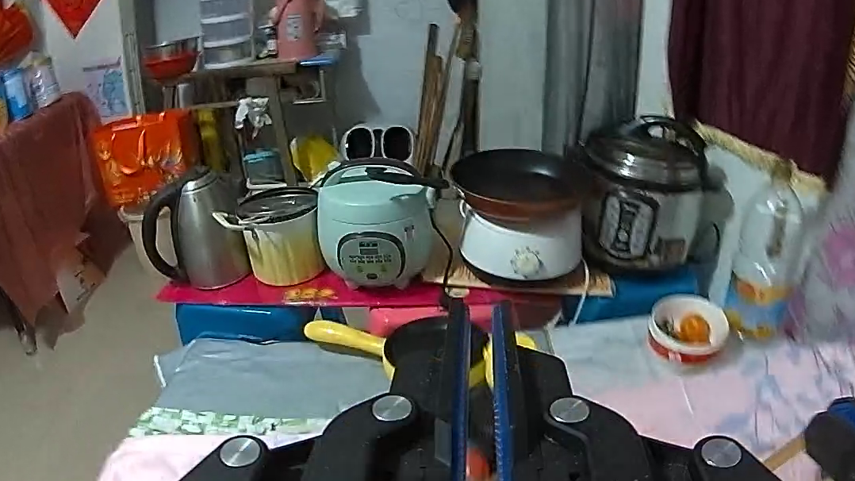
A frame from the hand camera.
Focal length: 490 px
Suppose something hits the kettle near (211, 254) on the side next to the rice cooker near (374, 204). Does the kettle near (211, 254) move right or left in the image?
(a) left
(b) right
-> a
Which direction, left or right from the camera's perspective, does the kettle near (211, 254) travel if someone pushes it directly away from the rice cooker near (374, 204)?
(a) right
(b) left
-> b
